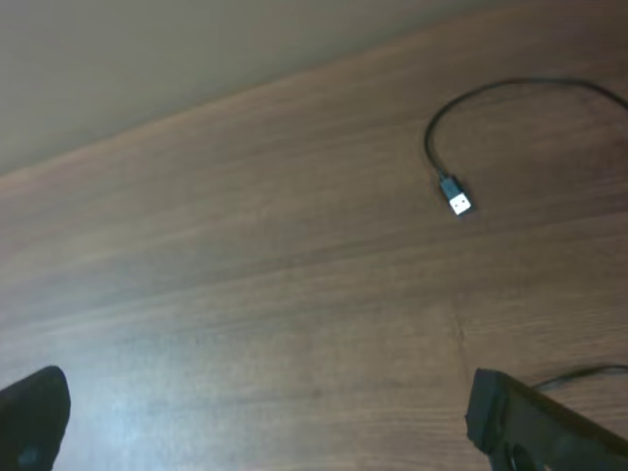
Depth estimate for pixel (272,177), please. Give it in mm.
400
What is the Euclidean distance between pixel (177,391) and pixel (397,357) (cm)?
16.8
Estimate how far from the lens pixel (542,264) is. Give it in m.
0.297
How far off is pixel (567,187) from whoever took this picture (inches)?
12.6
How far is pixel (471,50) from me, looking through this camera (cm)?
41.0
